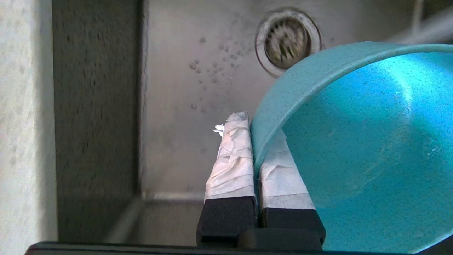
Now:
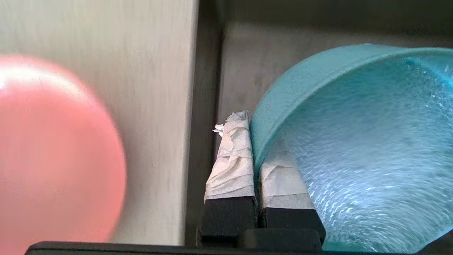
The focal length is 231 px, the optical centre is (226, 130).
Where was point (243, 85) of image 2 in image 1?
[170, 45]
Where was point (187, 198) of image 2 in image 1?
[54, 191]
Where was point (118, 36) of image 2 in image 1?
out of view
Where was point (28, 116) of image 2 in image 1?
out of view
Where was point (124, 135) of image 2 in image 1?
out of view
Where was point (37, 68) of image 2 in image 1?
out of view
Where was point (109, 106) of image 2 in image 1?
out of view
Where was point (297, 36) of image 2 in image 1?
out of view
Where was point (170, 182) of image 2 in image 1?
[18, 171]
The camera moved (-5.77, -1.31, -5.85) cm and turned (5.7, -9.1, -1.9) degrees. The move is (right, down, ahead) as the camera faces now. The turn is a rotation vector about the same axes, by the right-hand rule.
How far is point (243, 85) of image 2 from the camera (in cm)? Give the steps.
Match in image 1: (170, 45)
Lens distortion: small
Corrected for the turn = (170, 45) rotated by (-5.7, 9.1, 1.9) degrees = (211, 71)
Shift in x = 211 - 243 = -32 px
Pixels from centre = 211 - 226 = -15 px
Depth = (focal length × move right - pixels from centre × move ahead) / shift = (231 × (-5.77) - (-15) × (-5.85)) / (-32) = (-1332.87 - 87.75) / (-32) = -1420.62 / (-32) = 44.4 cm
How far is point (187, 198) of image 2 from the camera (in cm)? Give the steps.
Match in image 1: (54, 191)
Lens distortion: small
Corrected for the turn = (54, 191) rotated by (-5.7, 9.1, 1.9) degrees = (99, 204)
Shift in x = 99 - 187 = -88 px
Pixels from centre = 99 - 226 = -127 px
Depth = (focal length × move right - pixels from centre × move ahead) / shift = (231 × (-5.77) - (-127) × (-5.85)) / (-88) = (-1332.87 - 742.95) / (-88) = -2075.82 / (-88) = 23.6 cm
